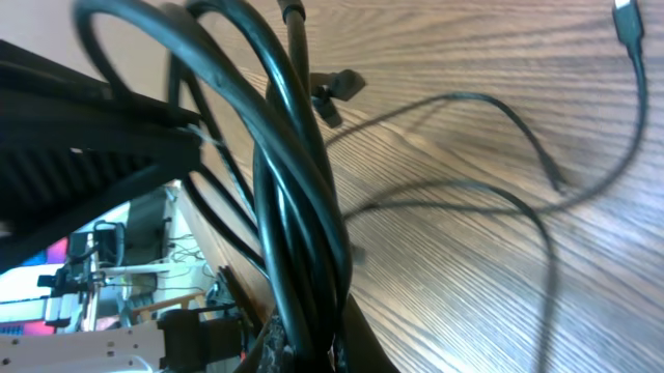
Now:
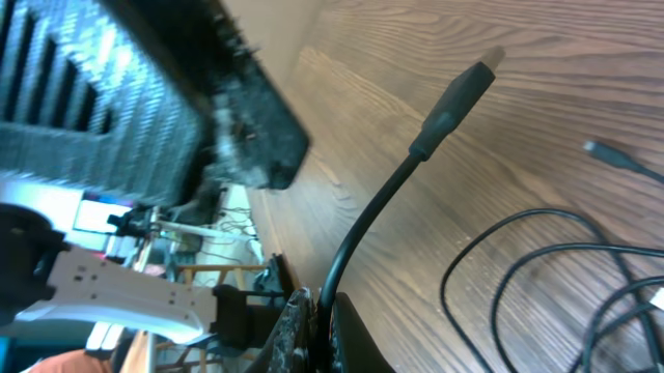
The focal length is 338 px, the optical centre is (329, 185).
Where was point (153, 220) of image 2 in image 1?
[93, 269]
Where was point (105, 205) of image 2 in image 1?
[32, 268]
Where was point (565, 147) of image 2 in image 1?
[437, 106]
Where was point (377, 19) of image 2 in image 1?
[267, 20]
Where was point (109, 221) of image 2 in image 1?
[40, 283]
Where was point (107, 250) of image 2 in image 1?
[46, 315]
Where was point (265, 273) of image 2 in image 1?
[214, 287]
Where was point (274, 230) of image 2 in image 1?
[216, 244]
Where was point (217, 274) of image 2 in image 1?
[178, 306]
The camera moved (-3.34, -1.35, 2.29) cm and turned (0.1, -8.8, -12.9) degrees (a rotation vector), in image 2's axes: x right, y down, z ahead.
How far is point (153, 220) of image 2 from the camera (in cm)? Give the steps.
In image 1: (93, 269)
Lens distortion: small
Corrected for the turn = (93, 269) rotated by (-0.1, 8.8, 12.9) degrees = (152, 218)
Disparity in y = 218 - 220 = -2 px, too small to triangulate
Depth by eye ≈ 269.6 cm
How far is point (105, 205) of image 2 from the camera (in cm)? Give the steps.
In image 1: (32, 268)
Lens distortion: small
Corrected for the turn = (32, 268) rotated by (-0.1, 8.8, 12.9) degrees = (104, 204)
Disparity in x = 104 - 105 = -1 px, too small to triangulate
Depth by eye ≈ 278.6 cm
